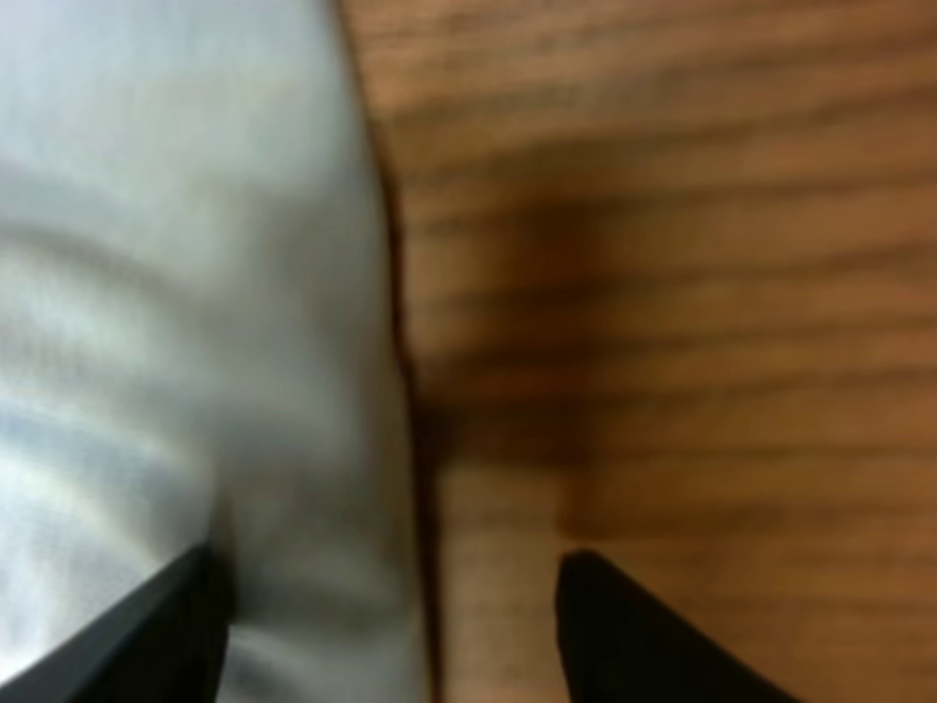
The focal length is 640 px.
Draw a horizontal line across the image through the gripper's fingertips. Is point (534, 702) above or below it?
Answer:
below
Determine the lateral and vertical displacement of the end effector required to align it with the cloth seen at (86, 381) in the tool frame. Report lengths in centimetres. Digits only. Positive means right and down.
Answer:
(-4.6, -2.7)
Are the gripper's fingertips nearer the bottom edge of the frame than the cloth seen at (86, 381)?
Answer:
yes
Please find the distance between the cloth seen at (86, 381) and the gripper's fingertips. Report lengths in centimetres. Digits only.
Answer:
5.4
